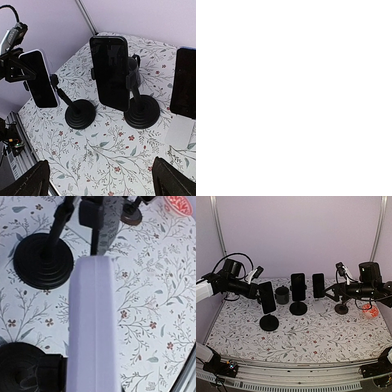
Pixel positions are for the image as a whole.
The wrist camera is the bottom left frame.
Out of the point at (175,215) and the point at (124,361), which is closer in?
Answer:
Measured from the camera, the closer of the point at (175,215) and the point at (124,361) is the point at (124,361).
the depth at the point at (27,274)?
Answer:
The camera sees the point at (27,274) at a depth of 33.6 centimeters.
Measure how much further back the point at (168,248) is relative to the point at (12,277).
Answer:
Taking the point at (12,277) as the reference, the point at (168,248) is farther away by 20.1 centimeters.
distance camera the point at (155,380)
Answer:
The point at (155,380) has a depth from the camera of 37.9 centimeters.
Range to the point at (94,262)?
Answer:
Along the camera's viewing axis, the point at (94,262) is 6.8 centimeters out.
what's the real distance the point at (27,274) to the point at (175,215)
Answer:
The distance separating the point at (27,274) and the point at (175,215) is roughly 46.5 centimeters.
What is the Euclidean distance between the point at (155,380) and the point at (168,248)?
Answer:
The Euclidean distance from the point at (155,380) to the point at (168,248) measures 34.3 centimeters.
